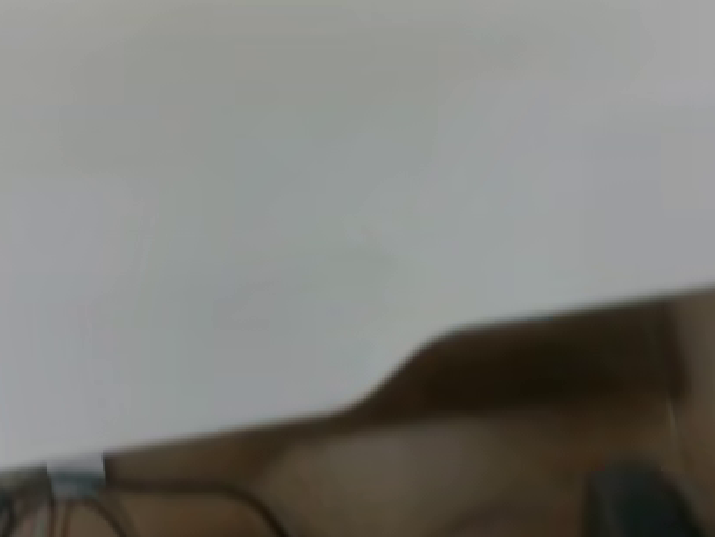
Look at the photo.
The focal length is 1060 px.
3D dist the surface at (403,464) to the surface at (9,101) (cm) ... 58.6
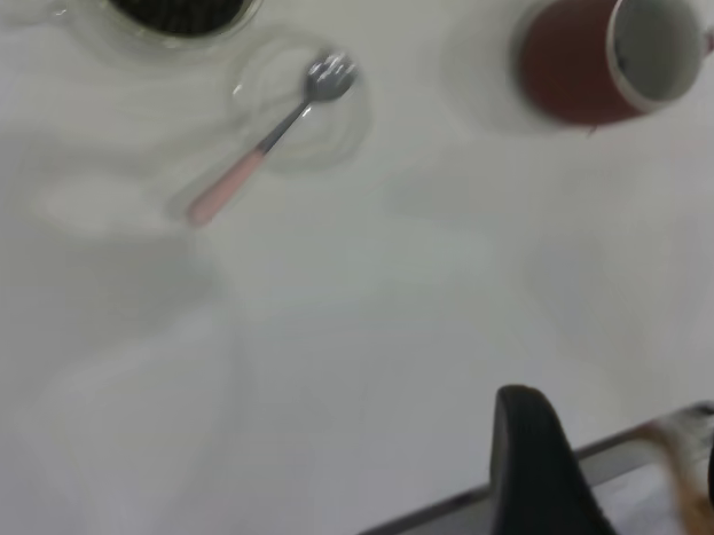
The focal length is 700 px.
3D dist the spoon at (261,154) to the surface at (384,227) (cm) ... 9.5
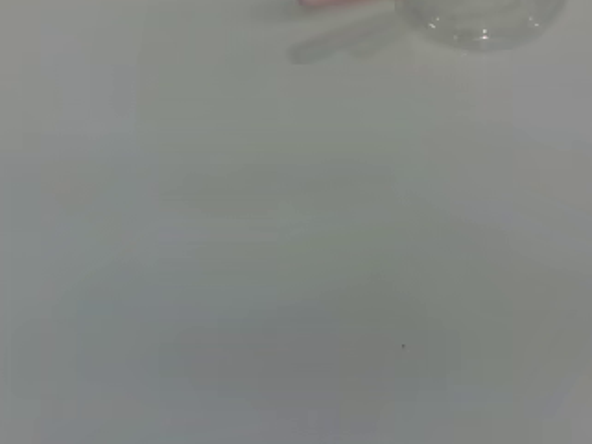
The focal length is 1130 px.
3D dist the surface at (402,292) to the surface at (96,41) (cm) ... 20.7
